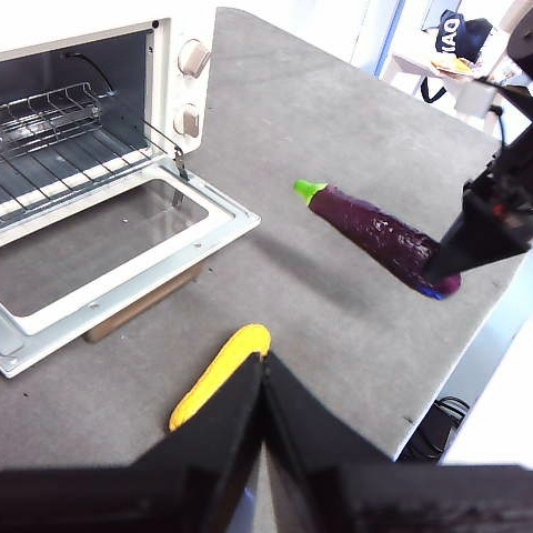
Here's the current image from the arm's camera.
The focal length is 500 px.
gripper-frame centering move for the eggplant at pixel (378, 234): 10 cm to the right, 6 cm down.
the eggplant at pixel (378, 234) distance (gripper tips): 33 cm.
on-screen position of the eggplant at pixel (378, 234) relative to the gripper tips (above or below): Above.
